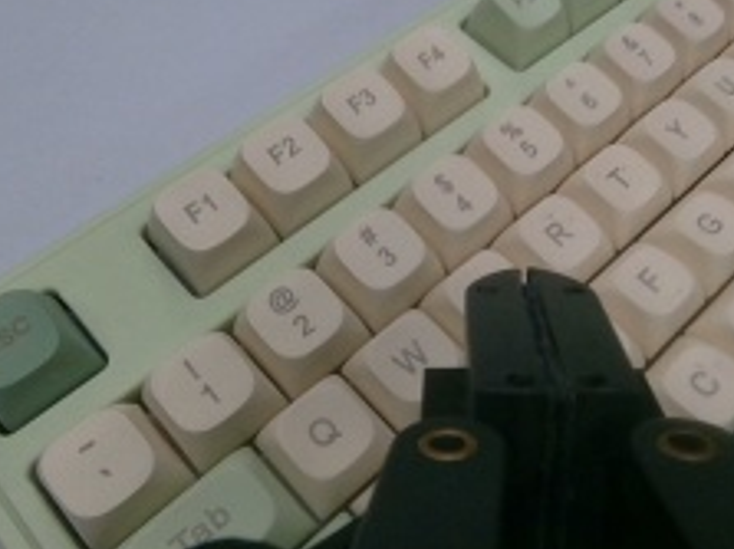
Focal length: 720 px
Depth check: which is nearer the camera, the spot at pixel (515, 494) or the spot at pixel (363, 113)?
Pretty sure it's the spot at pixel (515, 494).
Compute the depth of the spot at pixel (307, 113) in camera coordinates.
Looks like 150 mm.
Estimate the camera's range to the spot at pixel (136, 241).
Somewhere near 141 mm.
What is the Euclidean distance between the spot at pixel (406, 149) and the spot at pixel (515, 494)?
Looks like 88 mm.
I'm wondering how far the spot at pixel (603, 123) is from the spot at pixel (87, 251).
Somewhere around 105 mm.
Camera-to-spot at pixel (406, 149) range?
Around 148 mm.
